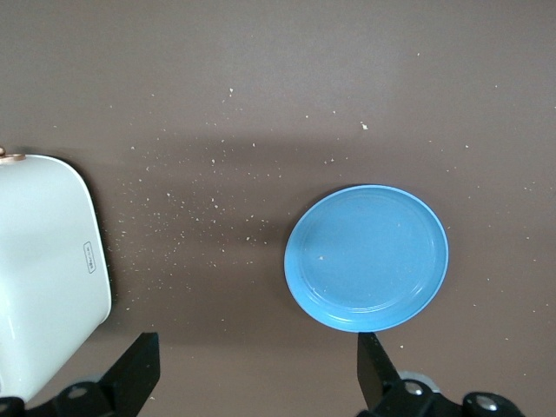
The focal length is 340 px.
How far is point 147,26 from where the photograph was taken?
0.352m

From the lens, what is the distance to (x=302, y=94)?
0.372 meters

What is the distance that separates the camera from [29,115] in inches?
15.00

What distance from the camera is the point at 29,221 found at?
30.2 cm

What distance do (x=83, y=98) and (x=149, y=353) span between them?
0.343 m

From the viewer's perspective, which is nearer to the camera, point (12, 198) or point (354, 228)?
point (12, 198)

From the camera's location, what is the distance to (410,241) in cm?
41.4

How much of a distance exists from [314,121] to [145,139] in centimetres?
19.6

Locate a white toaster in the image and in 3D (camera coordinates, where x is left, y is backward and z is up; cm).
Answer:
[43,270], at (22.4, -31.6, -5.5)

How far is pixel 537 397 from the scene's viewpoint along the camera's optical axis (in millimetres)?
499

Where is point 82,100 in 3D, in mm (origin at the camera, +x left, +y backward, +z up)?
(224, -376, 126)

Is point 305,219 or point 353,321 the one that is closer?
point 305,219

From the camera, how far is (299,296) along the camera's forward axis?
427 millimetres

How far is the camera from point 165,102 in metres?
0.375

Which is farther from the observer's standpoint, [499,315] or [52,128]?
[499,315]

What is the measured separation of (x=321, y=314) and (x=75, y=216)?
313mm

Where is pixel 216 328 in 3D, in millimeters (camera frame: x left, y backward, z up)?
(89, -468, -162)

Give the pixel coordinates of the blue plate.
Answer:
[366, 257]

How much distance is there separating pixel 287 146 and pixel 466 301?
31.7cm
